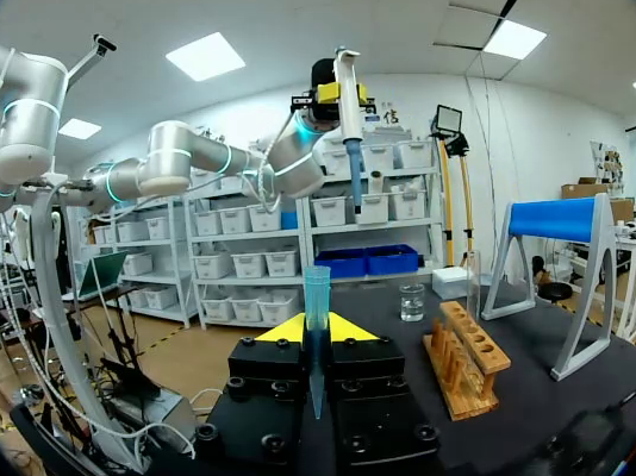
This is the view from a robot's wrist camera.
### distance camera point <247, 85>
Depth: 7.9 ft.

### Give an estimate of the distance between point <421, 202> and point <101, 229>.
They're about 13.0 ft apart.

### From the camera's point of view, is point <157, 158> or point <421, 202> farther away?
Point <421, 202> is farther.

### If you measured straight from point <157, 158> to point <247, 85> with a ruler, what would you get?
~8.2 ft

### Next, the distance between point <313, 24> and point <217, 66>.
3.3 ft

